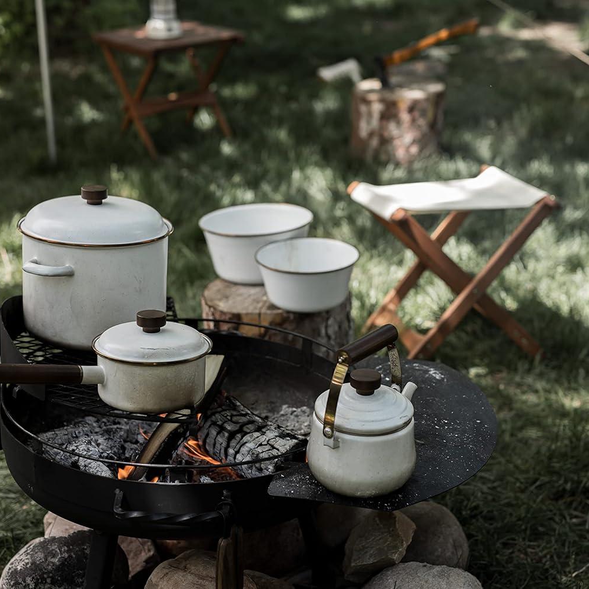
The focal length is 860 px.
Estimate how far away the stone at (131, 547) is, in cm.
243.2
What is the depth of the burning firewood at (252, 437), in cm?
223.2
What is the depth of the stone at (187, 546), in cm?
239.5
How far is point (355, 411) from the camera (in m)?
1.824
